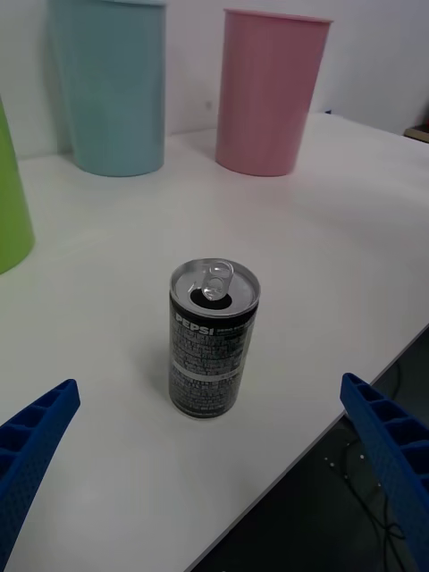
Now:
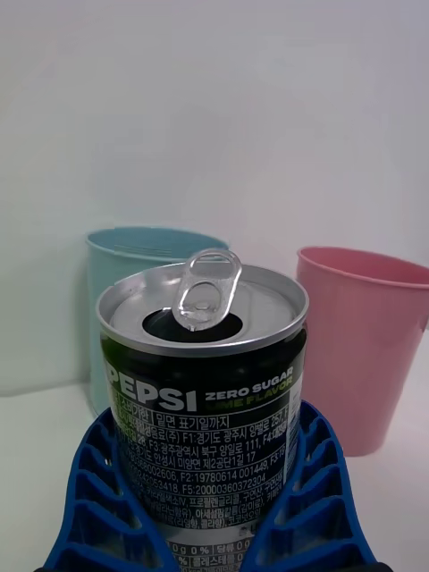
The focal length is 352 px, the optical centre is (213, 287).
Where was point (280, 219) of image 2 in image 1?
out of view
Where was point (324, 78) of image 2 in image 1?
out of view
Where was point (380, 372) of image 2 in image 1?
[287, 102]
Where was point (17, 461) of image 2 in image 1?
[36, 190]
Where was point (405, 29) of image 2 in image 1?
out of view
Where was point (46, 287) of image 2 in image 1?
[15, 56]
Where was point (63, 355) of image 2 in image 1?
[43, 128]
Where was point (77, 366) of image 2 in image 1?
[56, 140]
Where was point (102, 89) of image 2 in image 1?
out of view
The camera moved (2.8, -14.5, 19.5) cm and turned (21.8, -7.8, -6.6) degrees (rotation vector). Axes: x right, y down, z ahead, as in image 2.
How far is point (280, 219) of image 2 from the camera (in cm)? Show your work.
In image 1: out of view, so can't triangulate
Estimated depth ≈ 58.3 cm
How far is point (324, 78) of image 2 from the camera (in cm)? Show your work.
In image 1: out of view, so can't triangulate
Estimated depth ≈ 52.7 cm
